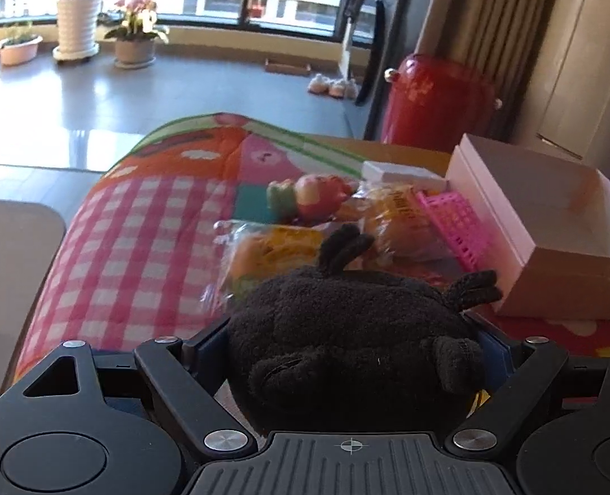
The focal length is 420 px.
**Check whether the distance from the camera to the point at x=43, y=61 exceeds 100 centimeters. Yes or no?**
Yes.

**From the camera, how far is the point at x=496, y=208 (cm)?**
32.0 centimeters.

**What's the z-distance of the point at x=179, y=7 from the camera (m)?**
2.445 meters.

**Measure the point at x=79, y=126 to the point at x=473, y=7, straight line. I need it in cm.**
159.6 centimeters.

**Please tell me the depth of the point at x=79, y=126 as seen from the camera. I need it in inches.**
63.0 inches.

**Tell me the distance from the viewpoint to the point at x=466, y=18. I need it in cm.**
94.0 centimeters.

